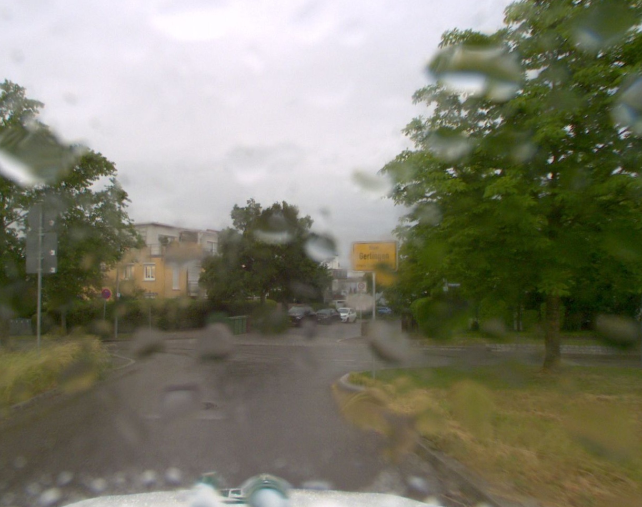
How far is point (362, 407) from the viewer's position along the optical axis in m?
7.16

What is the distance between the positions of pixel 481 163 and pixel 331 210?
346cm

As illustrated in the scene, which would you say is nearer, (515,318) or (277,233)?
(515,318)

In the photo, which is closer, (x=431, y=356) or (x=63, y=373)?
(x=63, y=373)

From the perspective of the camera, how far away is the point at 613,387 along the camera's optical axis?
10.0m

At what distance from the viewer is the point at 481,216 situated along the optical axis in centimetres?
1129

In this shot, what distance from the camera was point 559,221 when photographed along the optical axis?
1244 centimetres

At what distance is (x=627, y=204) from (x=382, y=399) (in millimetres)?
9107

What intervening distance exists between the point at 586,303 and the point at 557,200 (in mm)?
19618

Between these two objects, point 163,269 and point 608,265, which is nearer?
point 608,265

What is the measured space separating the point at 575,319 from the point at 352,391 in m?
27.0

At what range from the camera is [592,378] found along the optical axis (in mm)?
11082

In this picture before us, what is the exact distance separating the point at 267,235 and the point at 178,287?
911 cm

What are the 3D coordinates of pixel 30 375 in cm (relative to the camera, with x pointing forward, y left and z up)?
(726, 458, -188)

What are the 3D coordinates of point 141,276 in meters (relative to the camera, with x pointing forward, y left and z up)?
(40.33, 15.04, -1.83)

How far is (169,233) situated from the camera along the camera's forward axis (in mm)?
44366

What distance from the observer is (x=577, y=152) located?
11.3 meters

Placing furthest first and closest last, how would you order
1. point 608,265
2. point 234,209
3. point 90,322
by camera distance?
point 234,209, point 90,322, point 608,265

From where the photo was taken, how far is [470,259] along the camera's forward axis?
36.8 ft

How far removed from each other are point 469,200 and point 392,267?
2.53 meters

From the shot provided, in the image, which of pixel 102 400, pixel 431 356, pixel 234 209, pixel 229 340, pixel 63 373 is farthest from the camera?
pixel 234 209

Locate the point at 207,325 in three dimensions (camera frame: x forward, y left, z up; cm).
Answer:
(3463, 816, -500)

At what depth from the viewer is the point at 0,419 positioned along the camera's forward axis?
594 cm
